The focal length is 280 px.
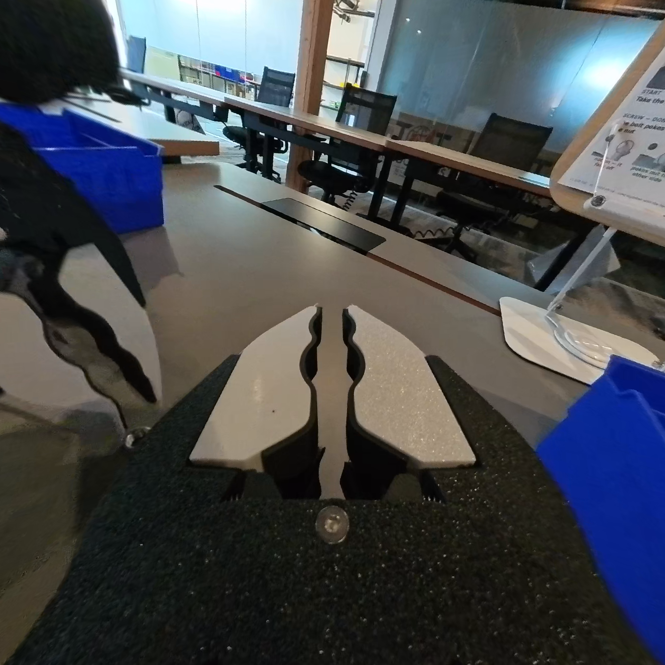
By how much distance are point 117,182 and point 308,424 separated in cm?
41.0

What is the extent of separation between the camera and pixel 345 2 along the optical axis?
3.291 meters

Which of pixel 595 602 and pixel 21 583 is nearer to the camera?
pixel 595 602

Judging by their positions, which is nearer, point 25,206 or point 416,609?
point 416,609

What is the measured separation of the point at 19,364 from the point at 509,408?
34.7 centimetres

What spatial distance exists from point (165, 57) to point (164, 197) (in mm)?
6070

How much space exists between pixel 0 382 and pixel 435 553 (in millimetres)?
156

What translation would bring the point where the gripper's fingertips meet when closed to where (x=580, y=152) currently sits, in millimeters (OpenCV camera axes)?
(306, -211, 201)

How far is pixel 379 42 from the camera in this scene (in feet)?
9.949

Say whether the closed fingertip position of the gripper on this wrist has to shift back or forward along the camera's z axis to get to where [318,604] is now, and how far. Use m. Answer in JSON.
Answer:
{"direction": "back", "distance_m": 0.103}

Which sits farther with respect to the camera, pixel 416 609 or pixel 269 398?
pixel 269 398

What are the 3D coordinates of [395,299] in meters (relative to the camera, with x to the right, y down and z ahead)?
(0.088, -0.047, 0.392)

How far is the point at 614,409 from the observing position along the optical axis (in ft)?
0.545

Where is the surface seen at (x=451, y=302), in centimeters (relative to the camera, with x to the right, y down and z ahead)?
(17.8, -4.5, 41.7)

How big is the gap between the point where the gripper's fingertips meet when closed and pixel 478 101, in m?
4.013

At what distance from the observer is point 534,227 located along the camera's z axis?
12.108 ft

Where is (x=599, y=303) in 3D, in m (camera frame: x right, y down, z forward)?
(2.370, -0.256, 2.474)

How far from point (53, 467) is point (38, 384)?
8.7 cm

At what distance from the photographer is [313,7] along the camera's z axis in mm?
2091

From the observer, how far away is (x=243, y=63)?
3922mm

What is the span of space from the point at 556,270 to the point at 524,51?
2.511 meters

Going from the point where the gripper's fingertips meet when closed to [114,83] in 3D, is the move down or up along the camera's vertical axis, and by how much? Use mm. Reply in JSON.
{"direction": "up", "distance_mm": 59}

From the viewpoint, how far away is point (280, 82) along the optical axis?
2750mm

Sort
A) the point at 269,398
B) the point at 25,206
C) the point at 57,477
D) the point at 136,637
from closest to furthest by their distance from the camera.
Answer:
the point at 136,637 → the point at 269,398 → the point at 25,206 → the point at 57,477

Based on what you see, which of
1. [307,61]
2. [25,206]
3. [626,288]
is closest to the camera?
[25,206]

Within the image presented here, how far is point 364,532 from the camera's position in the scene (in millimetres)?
47

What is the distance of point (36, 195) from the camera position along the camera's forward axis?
122 millimetres
